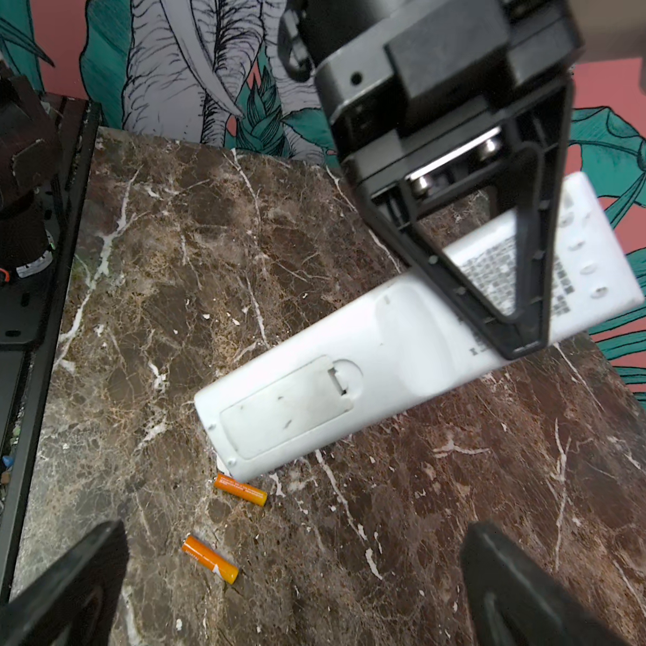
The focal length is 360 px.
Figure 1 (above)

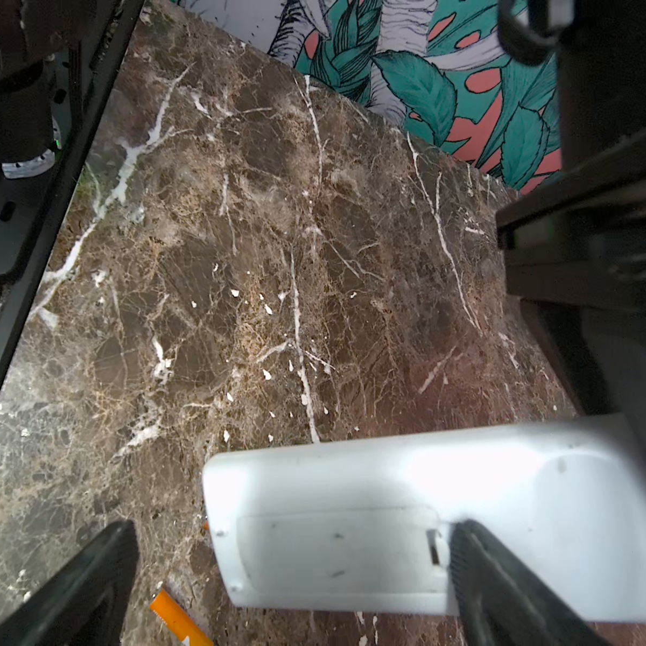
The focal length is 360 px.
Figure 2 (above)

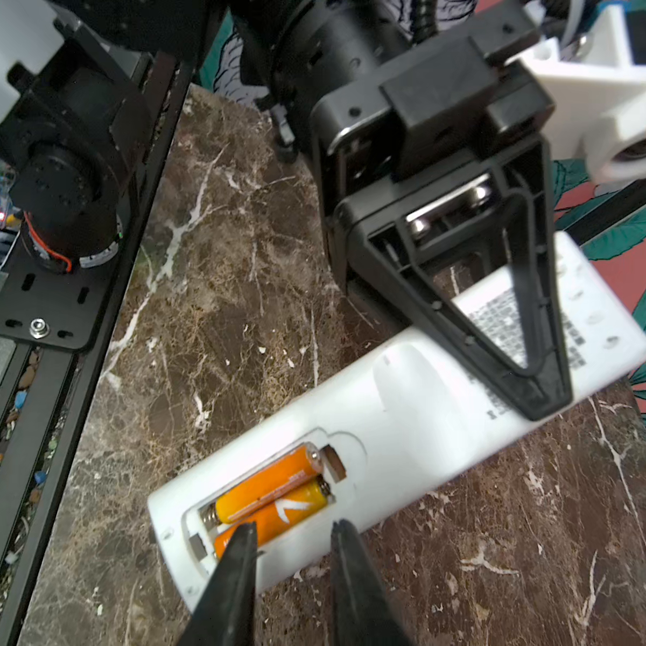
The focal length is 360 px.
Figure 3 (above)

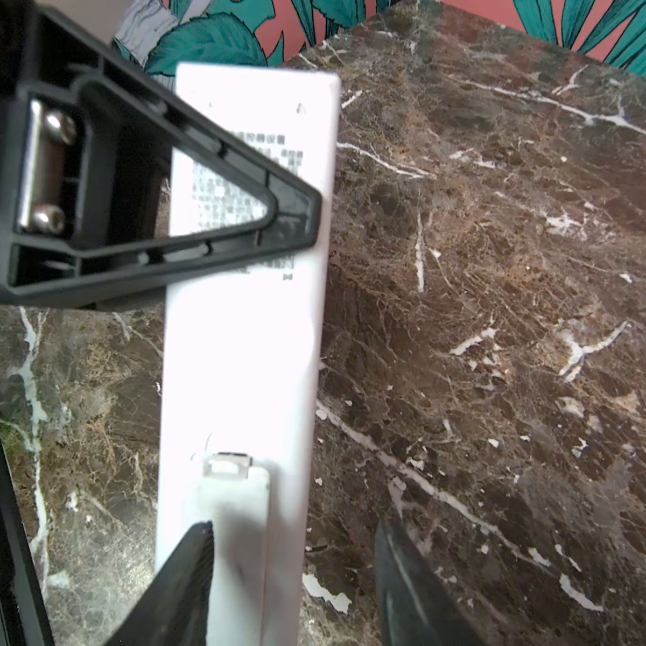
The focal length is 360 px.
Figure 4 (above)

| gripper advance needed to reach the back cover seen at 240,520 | 8 mm |
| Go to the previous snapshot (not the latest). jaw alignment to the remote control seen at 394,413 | right: 37 mm, up: 8 mm |
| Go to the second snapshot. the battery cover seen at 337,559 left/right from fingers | right: 14 mm |
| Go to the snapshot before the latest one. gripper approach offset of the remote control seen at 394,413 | 38 mm |
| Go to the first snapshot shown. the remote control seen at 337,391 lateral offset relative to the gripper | right: 21 mm |
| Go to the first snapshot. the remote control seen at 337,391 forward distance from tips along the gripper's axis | 66 mm |
